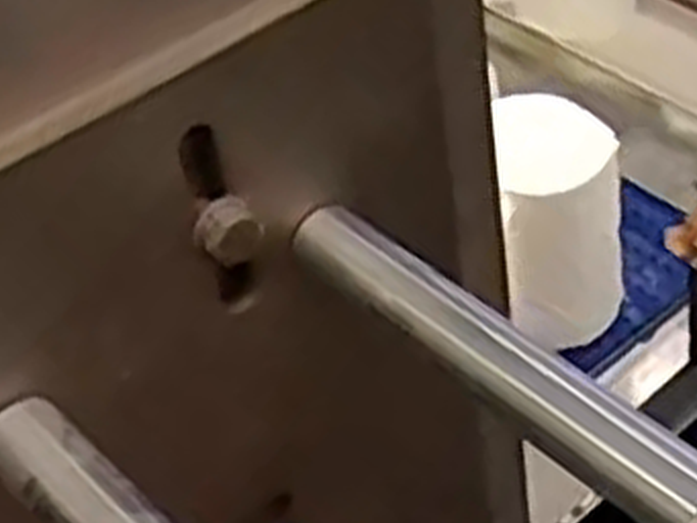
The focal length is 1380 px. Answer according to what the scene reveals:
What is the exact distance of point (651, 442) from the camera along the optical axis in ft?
1.206

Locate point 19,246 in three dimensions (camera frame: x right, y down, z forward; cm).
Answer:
(-9.0, -0.4, 39.2)

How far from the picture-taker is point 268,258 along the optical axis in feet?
1.441

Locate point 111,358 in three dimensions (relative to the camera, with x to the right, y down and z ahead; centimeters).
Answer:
(-7.1, 2.9, 42.2)

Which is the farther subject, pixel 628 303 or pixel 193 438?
pixel 628 303

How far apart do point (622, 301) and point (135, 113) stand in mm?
520

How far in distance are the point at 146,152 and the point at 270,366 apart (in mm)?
98

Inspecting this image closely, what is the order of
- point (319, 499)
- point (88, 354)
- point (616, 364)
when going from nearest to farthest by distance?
point (88, 354)
point (319, 499)
point (616, 364)

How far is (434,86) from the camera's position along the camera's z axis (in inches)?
18.24

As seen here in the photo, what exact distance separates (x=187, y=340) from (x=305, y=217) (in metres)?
0.055

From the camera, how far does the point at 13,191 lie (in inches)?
15.05

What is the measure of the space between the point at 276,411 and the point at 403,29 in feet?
0.448

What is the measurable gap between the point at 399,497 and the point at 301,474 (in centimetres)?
6.0

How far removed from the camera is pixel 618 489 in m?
0.365

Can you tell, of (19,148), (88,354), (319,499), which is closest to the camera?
(19,148)

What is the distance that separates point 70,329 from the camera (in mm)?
411

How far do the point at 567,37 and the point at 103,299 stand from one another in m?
0.732

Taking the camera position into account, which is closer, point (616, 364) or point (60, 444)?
point (60, 444)

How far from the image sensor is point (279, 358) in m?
0.463

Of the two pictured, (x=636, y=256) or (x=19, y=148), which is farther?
(x=636, y=256)

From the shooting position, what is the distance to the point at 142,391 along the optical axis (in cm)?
43.6

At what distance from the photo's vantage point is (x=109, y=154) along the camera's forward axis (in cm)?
39.1

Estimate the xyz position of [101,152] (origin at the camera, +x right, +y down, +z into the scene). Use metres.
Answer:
(-0.067, -0.030, 0.389)
